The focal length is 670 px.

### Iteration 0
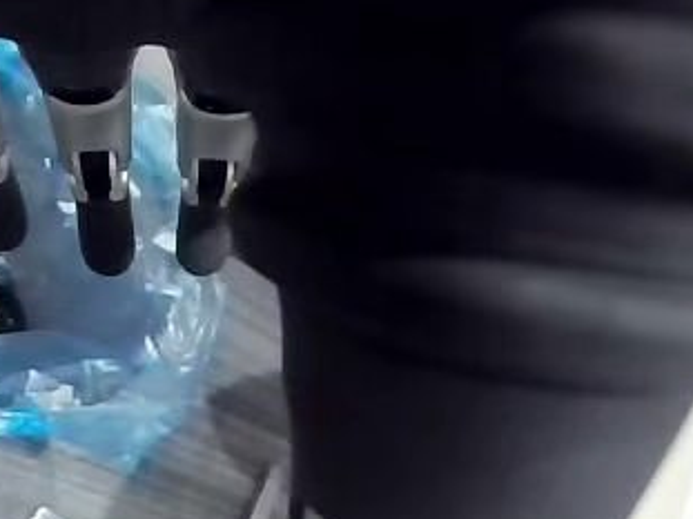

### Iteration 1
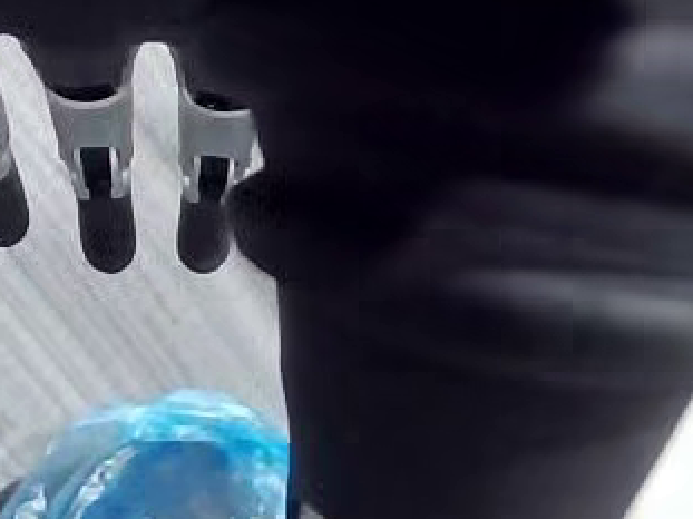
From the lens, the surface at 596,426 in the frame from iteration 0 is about 6.0 cm away.
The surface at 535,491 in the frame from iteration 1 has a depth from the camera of 6.5 cm.
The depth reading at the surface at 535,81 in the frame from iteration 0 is 5.2 cm.
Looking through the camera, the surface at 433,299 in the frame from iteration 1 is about 5.7 cm away.
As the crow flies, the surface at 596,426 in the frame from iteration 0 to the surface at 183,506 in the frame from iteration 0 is 70.9 cm.
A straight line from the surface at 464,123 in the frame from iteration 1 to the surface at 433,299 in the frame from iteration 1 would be 1.4 cm long.
